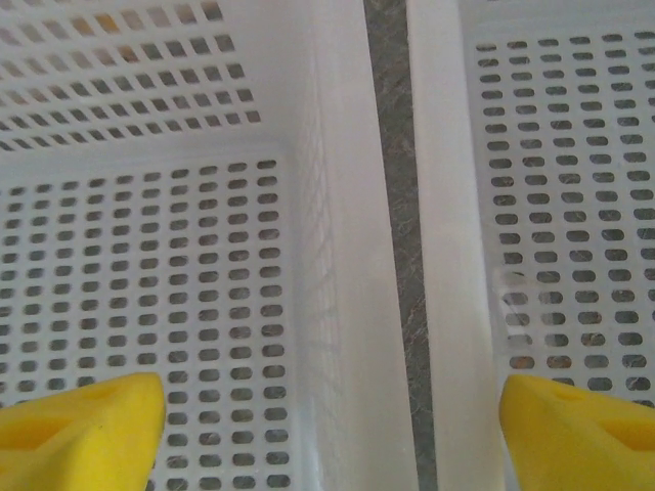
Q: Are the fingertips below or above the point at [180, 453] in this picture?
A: above
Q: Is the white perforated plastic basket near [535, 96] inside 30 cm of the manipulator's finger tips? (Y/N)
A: Y
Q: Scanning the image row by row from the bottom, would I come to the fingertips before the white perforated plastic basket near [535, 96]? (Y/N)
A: Y
